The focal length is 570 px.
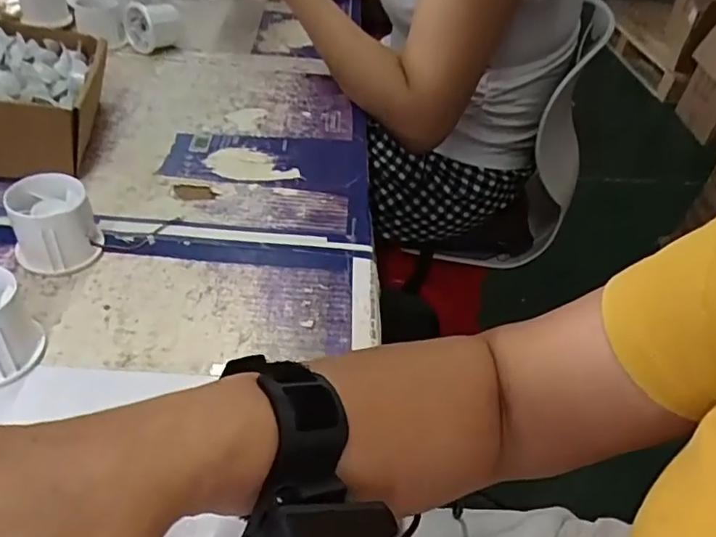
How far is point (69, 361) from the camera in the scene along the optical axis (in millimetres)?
345

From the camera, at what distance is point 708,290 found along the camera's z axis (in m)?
0.237

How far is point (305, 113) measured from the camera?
62.2 centimetres

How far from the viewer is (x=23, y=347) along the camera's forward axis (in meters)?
0.329

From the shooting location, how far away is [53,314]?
369mm

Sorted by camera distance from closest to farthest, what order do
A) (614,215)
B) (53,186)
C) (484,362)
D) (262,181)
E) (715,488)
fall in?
(715,488), (484,362), (53,186), (262,181), (614,215)

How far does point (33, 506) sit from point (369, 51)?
59.6 cm

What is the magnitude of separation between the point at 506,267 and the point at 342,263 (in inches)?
19.26

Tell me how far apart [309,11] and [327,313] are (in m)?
0.411

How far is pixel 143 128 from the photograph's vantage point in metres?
0.570

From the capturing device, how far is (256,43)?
76.4 centimetres

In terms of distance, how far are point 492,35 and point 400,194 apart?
0.230 meters

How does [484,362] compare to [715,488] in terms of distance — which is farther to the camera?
[484,362]

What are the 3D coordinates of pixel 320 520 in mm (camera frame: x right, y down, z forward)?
(-14, 91, 208)

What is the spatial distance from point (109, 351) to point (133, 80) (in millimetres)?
389

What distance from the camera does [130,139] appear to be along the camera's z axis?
55.4 cm

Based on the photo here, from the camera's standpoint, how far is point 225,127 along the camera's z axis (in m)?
0.583

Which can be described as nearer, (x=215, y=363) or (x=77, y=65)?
(x=215, y=363)

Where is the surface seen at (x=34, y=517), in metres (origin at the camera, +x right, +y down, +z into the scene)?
(-0.088, 0.068, 0.154)

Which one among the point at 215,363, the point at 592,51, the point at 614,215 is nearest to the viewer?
the point at 215,363

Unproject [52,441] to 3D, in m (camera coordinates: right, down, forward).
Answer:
(-0.093, 0.053, 0.172)

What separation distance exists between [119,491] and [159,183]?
14.43 inches

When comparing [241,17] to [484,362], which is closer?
[484,362]
